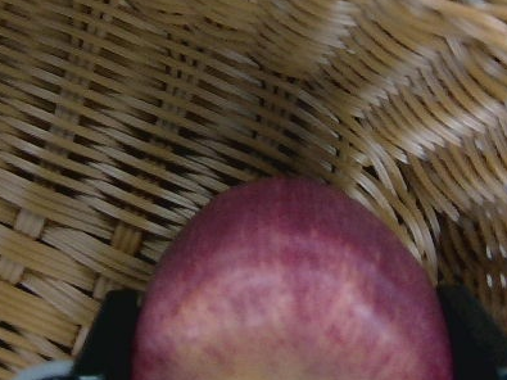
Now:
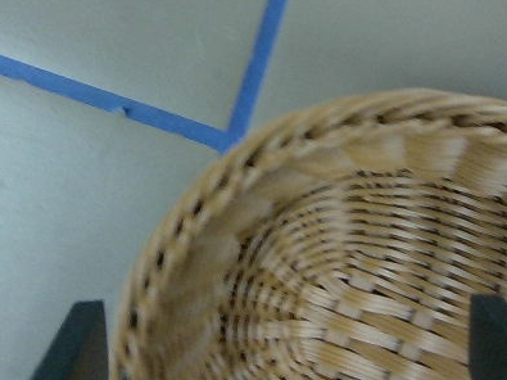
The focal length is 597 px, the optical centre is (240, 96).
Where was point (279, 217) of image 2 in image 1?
out of view
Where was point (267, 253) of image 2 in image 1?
out of view
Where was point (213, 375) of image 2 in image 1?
out of view
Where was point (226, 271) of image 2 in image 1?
out of view
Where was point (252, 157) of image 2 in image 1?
out of view
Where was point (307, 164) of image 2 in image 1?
out of view
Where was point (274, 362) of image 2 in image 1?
out of view
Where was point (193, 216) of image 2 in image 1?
out of view
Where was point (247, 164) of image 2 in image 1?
out of view
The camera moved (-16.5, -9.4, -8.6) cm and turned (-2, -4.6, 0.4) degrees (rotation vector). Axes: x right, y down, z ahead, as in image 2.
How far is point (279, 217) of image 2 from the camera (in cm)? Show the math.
In image 1: out of view, so can't triangulate
Estimated depth ≈ 29.4 cm
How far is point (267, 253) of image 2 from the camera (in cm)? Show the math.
In image 1: out of view, so can't triangulate
Estimated depth ≈ 29.4 cm
